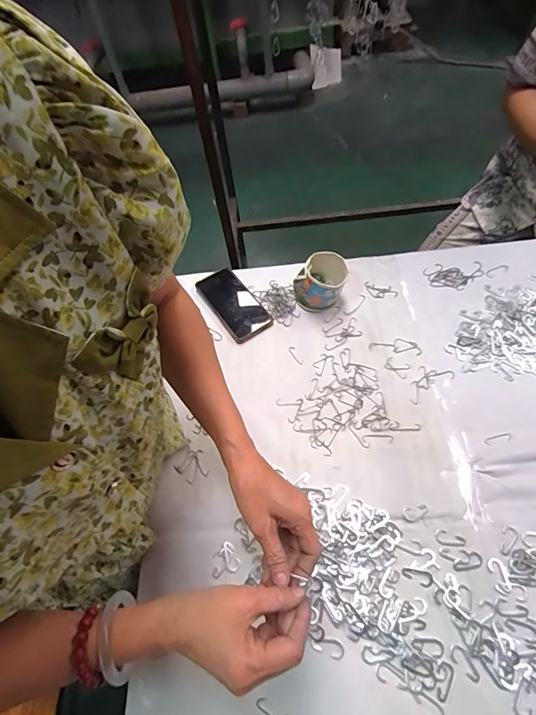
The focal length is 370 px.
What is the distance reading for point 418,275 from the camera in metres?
0.712

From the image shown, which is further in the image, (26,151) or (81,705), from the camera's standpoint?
(81,705)

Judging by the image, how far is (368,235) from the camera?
6.000ft

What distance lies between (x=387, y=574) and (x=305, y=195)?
203.2cm

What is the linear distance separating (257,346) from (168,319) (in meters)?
0.271

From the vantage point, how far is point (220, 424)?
1.234 feet

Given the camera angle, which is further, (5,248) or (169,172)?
(169,172)

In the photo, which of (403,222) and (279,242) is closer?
(403,222)

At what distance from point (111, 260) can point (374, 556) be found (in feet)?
1.542

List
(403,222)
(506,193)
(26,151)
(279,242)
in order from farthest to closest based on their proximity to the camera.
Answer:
(279,242), (403,222), (506,193), (26,151)

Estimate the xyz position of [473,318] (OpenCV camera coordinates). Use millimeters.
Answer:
(367, -70, 659)

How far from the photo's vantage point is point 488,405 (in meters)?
0.572

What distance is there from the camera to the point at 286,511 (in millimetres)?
341

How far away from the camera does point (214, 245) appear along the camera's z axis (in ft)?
6.404

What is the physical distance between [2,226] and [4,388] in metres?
0.091

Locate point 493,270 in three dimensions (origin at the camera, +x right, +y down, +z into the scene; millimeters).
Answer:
(430, -165, 703)

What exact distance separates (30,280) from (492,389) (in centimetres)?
62.6

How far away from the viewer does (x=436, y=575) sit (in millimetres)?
467

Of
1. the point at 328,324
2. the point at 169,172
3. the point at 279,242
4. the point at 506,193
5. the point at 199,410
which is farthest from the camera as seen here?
the point at 279,242

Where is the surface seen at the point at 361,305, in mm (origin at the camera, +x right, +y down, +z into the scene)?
(176, -98, 692)

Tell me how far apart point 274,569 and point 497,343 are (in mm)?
528

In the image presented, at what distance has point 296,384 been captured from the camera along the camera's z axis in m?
0.618

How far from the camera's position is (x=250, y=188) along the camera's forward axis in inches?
80.04
